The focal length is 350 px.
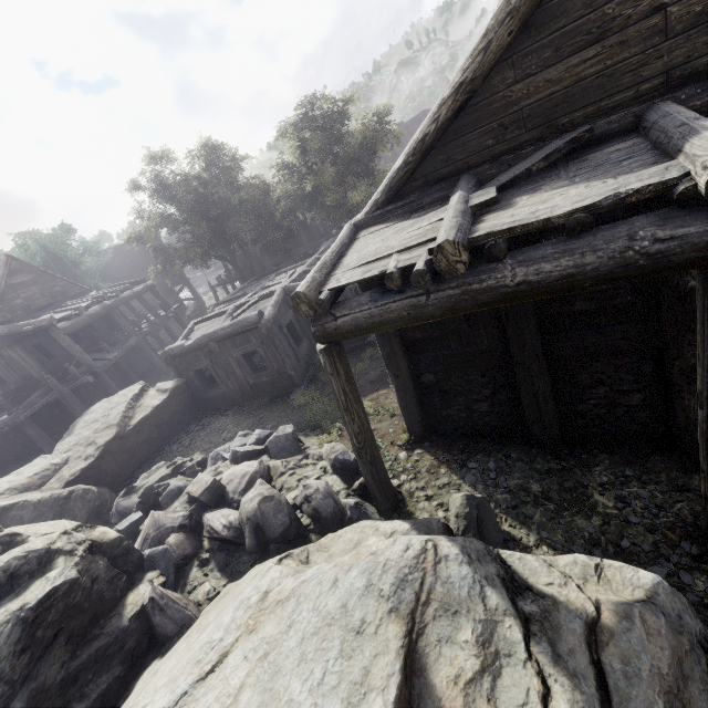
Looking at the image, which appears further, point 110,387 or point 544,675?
point 110,387

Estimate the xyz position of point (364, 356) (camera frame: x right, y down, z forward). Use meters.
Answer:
(0.39, 0.10, 13.16)

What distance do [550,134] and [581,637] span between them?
587 centimetres

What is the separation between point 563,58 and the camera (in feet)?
14.3

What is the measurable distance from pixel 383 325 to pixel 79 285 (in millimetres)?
24694

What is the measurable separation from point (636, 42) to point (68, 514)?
1353 cm

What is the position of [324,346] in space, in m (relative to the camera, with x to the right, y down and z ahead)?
(-0.45, -0.11, 5.40)

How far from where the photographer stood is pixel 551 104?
4.65 metres

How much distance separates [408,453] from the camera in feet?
25.9

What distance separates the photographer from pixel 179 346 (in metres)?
13.1

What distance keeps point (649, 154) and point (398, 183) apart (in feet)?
10.8

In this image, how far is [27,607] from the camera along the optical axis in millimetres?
4352

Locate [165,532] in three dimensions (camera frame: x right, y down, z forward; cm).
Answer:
(-356, 338, 669)

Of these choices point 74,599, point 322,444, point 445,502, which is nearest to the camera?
point 74,599

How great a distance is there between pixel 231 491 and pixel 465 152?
7.43 m

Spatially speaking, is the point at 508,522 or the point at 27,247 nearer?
the point at 508,522

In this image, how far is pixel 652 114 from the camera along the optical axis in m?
4.03

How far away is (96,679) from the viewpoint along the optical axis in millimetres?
4660

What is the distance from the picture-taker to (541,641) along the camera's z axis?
3.26 meters

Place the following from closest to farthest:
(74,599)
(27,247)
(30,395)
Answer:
(74,599)
(30,395)
(27,247)

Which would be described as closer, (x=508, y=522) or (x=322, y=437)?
(x=508, y=522)

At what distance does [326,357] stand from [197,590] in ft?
14.6

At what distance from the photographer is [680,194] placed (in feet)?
9.79
